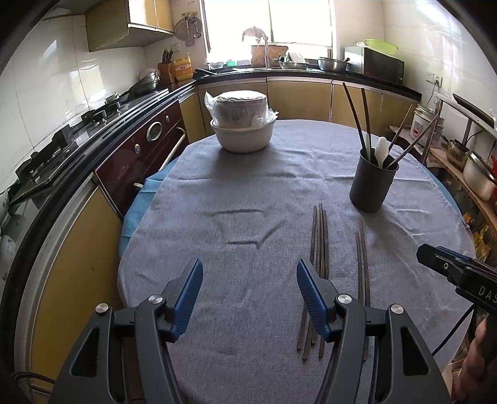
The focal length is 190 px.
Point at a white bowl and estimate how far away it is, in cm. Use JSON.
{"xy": [247, 139], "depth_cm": 45.3}
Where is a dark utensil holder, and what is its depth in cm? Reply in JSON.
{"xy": [371, 183], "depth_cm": 27.6}
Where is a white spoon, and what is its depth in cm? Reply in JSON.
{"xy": [382, 148], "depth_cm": 27.3}
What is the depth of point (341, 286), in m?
0.232
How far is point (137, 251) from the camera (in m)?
0.298
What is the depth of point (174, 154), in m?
0.631
